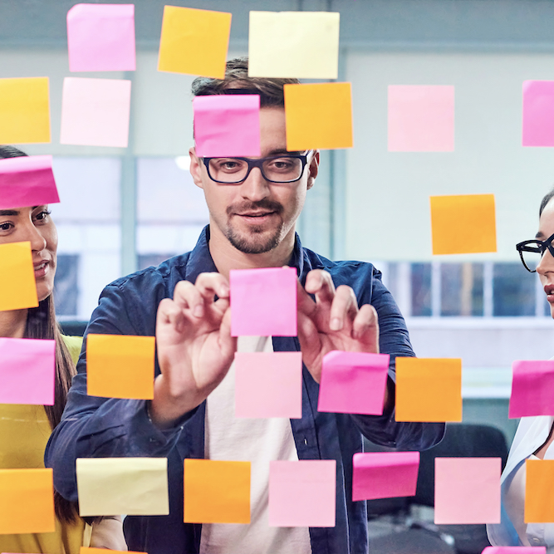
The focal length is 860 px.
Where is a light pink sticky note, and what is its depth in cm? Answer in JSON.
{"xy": [22, 181], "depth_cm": 97.6}
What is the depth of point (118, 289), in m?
0.997
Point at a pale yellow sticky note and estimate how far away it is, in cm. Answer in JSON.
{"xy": [293, 44], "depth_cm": 95.4}
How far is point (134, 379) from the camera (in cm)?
95.7
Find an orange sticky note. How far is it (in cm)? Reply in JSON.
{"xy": [0, 277], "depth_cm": 97.0}
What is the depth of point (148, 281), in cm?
99.6
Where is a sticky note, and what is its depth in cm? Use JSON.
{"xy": [122, 486], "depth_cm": 97.5}
